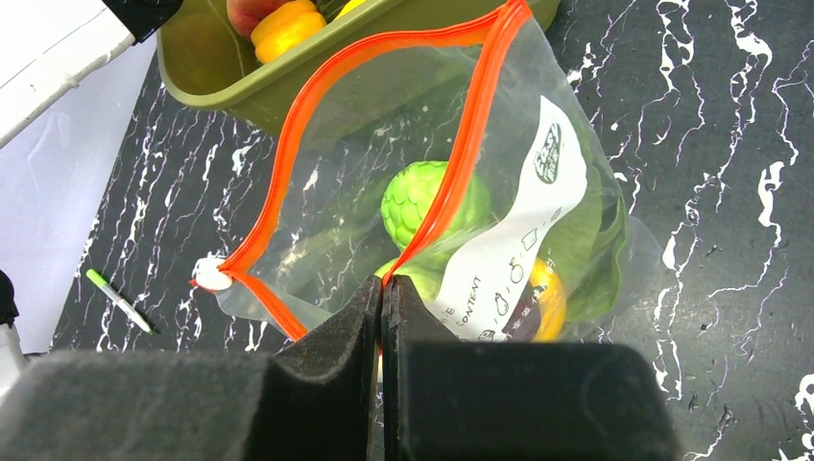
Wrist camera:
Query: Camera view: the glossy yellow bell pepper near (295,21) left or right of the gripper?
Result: left
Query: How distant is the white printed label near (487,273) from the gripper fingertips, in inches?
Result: 1.5 inches
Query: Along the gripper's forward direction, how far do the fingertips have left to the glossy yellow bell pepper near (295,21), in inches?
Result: 14.7 inches
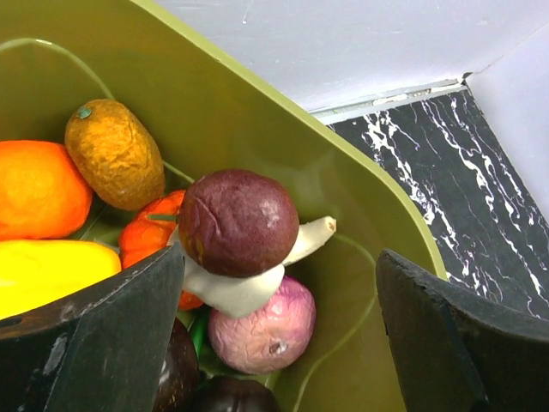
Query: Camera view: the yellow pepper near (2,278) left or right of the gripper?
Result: left
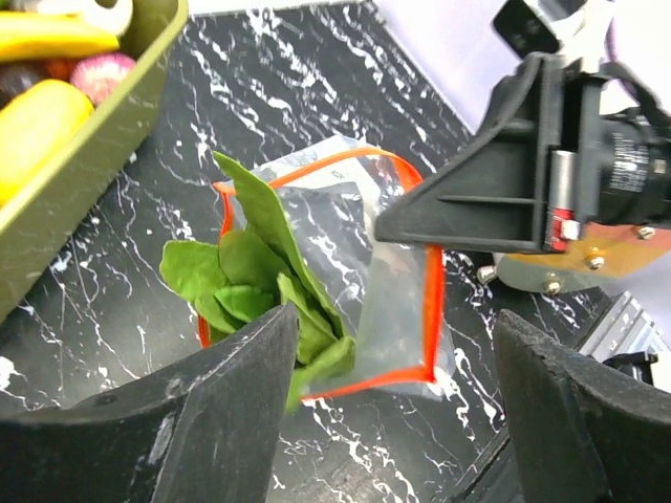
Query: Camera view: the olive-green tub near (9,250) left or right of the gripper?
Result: left
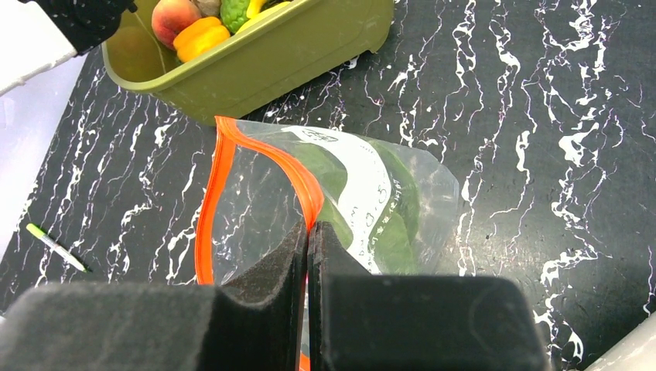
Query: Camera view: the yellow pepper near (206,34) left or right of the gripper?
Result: left
